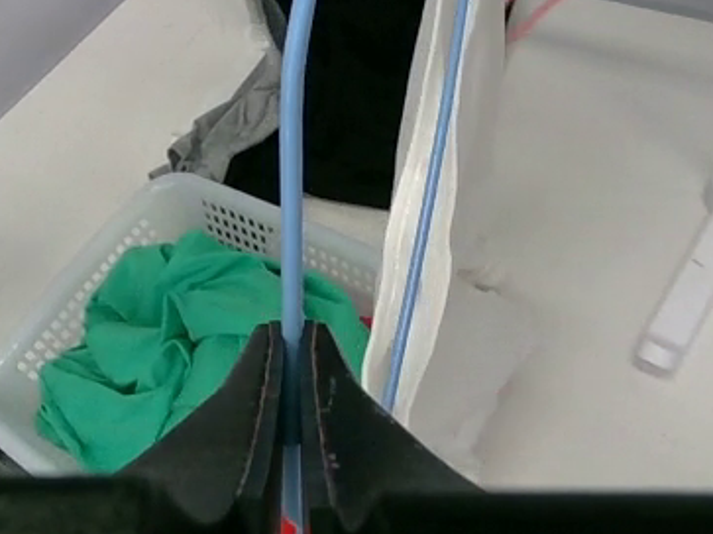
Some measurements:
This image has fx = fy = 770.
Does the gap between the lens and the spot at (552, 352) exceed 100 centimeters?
No
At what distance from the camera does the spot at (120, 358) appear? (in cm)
53.4 centimeters
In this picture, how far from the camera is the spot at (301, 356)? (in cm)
12.2 centimeters
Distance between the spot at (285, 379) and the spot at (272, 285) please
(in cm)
43.5 centimeters
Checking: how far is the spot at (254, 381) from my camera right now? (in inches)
4.2 inches
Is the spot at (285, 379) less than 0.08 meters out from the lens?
No
